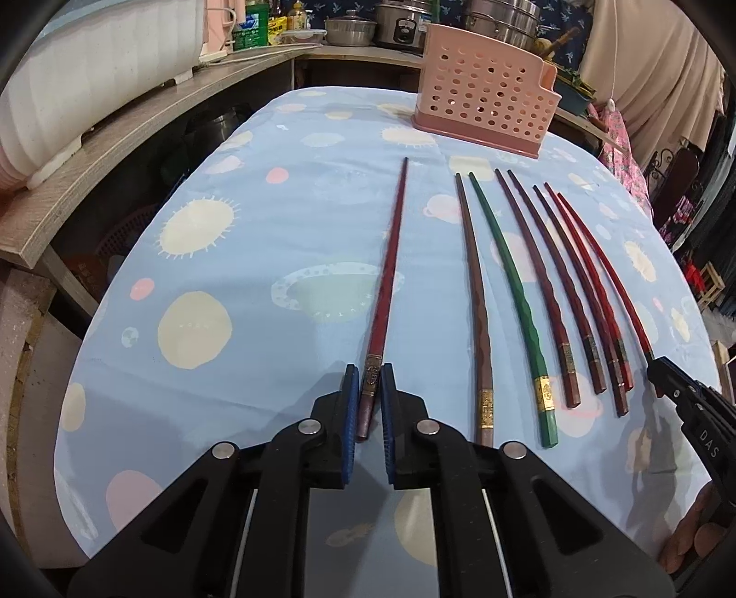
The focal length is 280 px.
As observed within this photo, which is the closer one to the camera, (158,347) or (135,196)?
(158,347)

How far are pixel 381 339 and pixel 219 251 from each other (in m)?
0.118

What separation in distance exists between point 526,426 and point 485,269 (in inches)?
4.02

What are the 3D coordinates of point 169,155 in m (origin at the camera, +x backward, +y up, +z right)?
(-0.480, 0.337, -0.470)

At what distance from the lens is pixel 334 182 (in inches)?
8.42

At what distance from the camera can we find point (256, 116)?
302mm

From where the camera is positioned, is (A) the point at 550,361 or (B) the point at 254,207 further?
(B) the point at 254,207

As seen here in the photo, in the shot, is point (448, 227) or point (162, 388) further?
point (448, 227)

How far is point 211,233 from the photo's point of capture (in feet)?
0.569

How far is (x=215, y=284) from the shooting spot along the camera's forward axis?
0.494ft

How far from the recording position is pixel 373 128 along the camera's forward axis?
0.289 metres

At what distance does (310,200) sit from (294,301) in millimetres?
89

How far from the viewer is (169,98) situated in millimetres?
216

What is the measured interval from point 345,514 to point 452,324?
110mm

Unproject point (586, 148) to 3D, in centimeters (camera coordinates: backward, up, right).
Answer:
(-71.8, 56.8, 82.4)

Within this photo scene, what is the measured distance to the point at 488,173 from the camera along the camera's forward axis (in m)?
0.252

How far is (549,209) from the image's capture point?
228 mm

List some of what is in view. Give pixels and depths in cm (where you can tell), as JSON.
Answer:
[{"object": "blue cloth", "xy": [275, 207], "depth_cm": 19.2}, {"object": "wooden shelf", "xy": [115, 142]}, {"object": "green chopstick", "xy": [524, 308], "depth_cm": 15.6}, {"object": "dark red chopstick", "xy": [389, 267], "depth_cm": 16.7}, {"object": "pink perforated utensil holder", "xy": [483, 96], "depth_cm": 25.3}]
